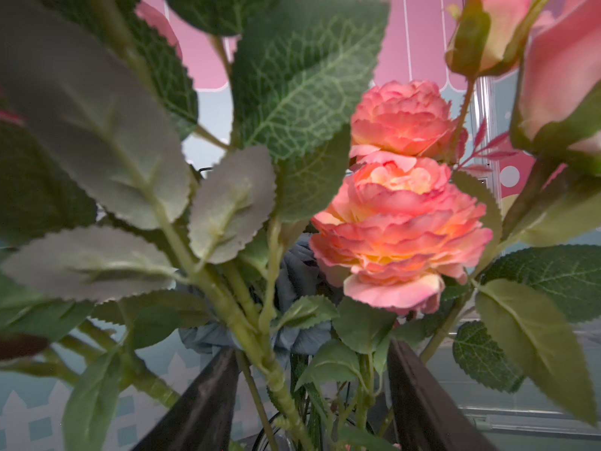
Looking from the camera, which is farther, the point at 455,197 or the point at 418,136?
the point at 418,136

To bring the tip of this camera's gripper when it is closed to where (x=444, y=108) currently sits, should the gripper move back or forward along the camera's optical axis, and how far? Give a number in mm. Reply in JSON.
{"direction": "forward", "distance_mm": 21}

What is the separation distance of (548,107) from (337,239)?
0.086 meters

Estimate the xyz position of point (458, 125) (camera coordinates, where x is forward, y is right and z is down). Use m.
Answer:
(0.114, 0.074, -0.044)

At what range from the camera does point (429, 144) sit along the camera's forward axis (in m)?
0.113

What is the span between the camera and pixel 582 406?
7.9cm

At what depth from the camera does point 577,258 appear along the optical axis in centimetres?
10.8

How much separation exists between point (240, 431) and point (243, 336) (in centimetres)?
43.2

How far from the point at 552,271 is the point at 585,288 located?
13 mm

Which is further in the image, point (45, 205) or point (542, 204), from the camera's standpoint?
point (542, 204)

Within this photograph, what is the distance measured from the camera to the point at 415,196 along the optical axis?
8.7 centimetres

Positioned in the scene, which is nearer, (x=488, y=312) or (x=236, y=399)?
(x=236, y=399)

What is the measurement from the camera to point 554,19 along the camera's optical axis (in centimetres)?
7.9

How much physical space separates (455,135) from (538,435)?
1.263 ft

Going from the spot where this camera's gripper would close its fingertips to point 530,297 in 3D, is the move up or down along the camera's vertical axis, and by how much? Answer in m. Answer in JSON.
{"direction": "up", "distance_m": 0.021}

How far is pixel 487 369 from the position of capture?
4.89 inches

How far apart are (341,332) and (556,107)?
12.4cm

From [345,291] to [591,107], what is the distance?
0.098 m

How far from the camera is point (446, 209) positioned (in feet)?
0.287

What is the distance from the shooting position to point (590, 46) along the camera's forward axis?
72mm

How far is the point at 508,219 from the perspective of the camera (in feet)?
0.345

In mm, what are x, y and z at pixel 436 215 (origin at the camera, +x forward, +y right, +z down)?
(84, 47, -3)

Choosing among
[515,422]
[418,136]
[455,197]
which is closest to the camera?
[455,197]

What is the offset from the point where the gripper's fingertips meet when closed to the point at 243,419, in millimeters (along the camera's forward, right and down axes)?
(315, -94, 240)

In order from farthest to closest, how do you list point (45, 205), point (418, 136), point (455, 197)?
point (418, 136)
point (455, 197)
point (45, 205)

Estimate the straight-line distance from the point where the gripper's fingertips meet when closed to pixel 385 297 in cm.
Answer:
3.6

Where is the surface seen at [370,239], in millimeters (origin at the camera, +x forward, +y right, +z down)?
(91, 26, 5)
